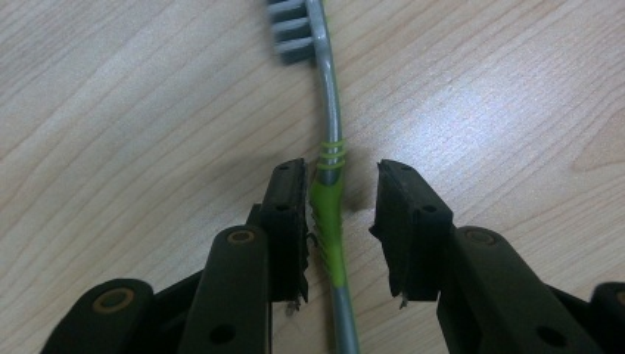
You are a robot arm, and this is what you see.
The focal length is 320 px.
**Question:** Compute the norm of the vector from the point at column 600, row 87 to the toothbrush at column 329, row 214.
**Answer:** The Euclidean distance from the point at column 600, row 87 to the toothbrush at column 329, row 214 measures 10.9cm.

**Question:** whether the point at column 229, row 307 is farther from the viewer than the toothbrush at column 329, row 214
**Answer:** no

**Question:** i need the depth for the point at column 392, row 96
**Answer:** The point at column 392, row 96 is at a depth of 11.1cm.

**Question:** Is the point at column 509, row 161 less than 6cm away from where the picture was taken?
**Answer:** no

